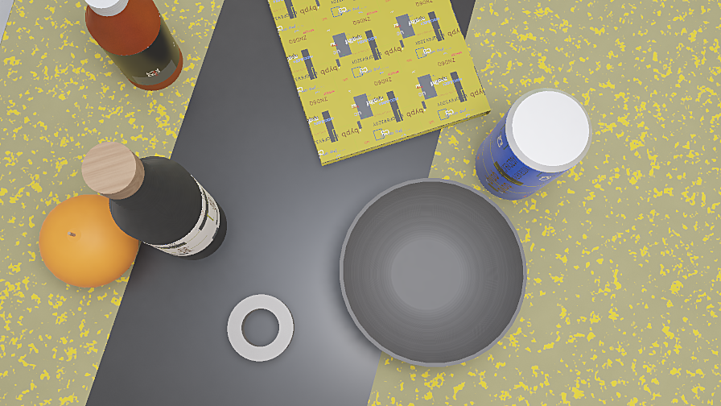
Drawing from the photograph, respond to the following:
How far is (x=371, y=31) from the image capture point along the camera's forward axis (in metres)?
0.634

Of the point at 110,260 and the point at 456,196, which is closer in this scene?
the point at 110,260

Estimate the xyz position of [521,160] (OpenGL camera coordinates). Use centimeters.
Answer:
(12.0, 3.2, -50.7)

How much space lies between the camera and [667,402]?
59.6 cm

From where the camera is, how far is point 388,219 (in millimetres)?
596

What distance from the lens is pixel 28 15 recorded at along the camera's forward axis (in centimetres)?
63.7

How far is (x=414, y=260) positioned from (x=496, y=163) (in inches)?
4.56

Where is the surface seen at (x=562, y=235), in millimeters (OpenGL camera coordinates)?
(183, -30, -619)

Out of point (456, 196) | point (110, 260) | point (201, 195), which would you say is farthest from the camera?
point (456, 196)

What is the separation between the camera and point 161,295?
596mm

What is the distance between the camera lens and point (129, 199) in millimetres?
402

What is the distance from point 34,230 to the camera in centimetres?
60.2

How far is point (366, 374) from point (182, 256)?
7.38 inches

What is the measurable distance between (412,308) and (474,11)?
11.40 inches

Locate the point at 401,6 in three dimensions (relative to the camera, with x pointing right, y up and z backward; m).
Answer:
(0.039, 0.185, -0.639)

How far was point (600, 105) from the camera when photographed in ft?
2.108

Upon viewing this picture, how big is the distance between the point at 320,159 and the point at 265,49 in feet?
0.398

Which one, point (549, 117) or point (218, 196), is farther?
point (218, 196)

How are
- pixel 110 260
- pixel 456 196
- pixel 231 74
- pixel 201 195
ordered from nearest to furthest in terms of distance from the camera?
pixel 201 195
pixel 110 260
pixel 456 196
pixel 231 74

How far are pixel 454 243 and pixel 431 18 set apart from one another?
0.697ft

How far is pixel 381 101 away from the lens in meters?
0.622

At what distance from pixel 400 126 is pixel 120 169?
297 millimetres
